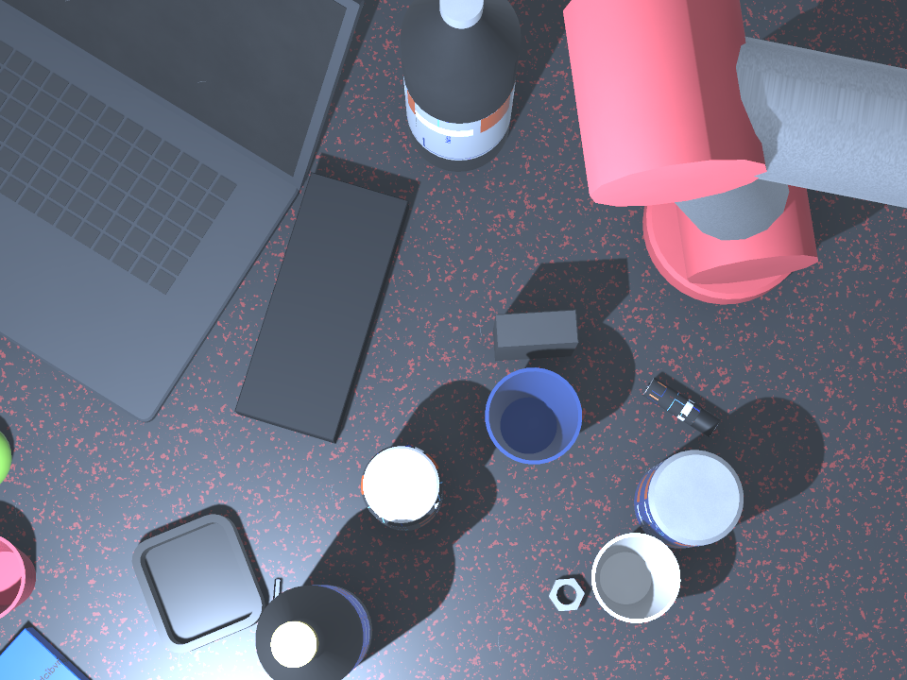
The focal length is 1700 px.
[request] Tell me the distance from the viewpoint to the battery near (x=681, y=407).
[reply] 1.42 m
[request] How much distance separates the camera from the bottle near (x=313, y=634)?
[reply] 1.11 m
[request] How far away does pixel (x=541, y=365) sit from the point where this was shot?
[reply] 1.44 m
[request] Taking depth into account, what's the distance between the box near (x=322, y=308) and the bottle near (x=313, y=634)?
[reply] 0.37 m
[request] Can you tell how far the box near (x=322, y=308) is from the camera?
[reply] 1.42 m
